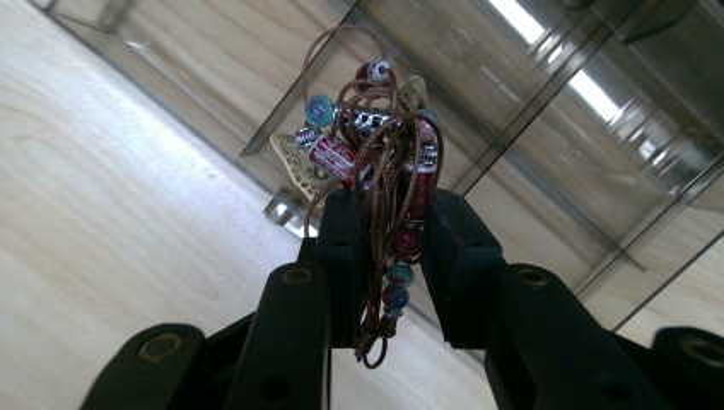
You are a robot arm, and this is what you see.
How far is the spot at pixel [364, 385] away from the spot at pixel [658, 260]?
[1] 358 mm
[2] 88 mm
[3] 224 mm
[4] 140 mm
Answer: [4]
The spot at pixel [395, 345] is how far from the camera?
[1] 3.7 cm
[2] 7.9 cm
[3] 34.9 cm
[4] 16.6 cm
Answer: [4]
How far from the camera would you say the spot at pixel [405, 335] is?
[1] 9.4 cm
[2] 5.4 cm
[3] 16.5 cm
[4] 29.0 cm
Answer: [3]
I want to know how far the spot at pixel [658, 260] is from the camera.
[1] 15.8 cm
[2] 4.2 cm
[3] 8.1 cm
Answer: [1]
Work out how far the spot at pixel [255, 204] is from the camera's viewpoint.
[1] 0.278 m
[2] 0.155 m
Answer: [2]
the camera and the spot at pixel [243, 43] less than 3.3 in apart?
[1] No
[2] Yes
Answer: [1]
